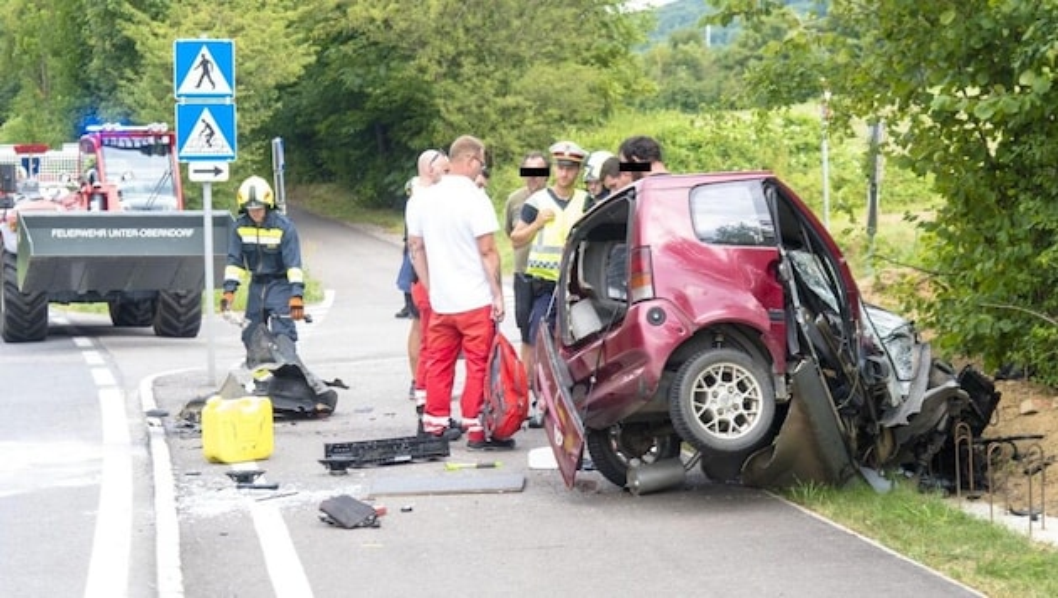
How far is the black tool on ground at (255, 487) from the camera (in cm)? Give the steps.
Opposite edges: (236, 486), (279, 486)
Real size ≈ 24.1 cm
Size in the image = 279 - 236 = 43 px
Focal length ≈ 1820 px
Distance = focal length × real size / size in the image = 1820 × 24.1 / 43 = 1020.0 cm
